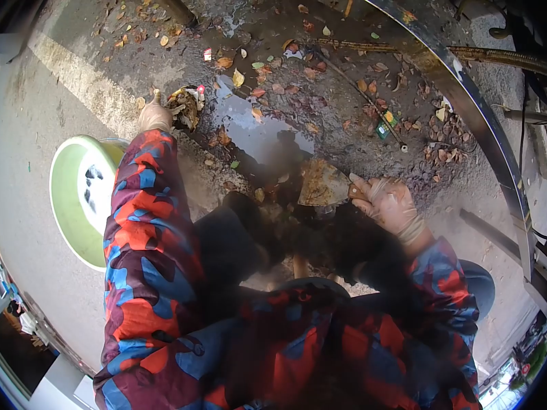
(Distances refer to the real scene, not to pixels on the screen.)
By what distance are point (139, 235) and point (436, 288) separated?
421 mm

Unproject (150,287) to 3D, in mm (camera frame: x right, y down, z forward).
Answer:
(-116, 79, 162)

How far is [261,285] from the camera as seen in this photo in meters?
0.716

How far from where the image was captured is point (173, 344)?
12.5 centimetres

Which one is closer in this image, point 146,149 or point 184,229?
point 184,229

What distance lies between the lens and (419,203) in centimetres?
59.9

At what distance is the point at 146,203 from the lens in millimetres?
225

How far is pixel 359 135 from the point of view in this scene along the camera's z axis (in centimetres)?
53.9

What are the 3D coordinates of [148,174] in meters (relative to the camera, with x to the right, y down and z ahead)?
(-0.180, -0.044, 0.261)

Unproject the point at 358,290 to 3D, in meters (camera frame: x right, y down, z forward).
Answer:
(0.330, 0.327, 0.709)

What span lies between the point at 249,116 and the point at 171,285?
492mm

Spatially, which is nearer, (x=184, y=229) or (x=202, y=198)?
(x=184, y=229)

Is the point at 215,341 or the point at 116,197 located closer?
the point at 215,341

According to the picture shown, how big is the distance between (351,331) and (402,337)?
68mm

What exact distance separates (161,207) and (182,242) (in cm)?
5.5

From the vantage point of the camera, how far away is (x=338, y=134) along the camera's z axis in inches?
21.51

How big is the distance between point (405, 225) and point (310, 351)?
0.264 m

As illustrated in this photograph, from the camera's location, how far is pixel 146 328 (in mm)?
134

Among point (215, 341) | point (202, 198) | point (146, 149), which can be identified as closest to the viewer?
point (215, 341)

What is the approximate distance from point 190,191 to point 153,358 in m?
0.563

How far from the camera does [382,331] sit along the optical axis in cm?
18.1

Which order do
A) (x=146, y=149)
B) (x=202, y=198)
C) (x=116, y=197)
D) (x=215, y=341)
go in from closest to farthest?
(x=215, y=341)
(x=116, y=197)
(x=146, y=149)
(x=202, y=198)

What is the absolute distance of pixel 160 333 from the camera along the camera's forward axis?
0.144m
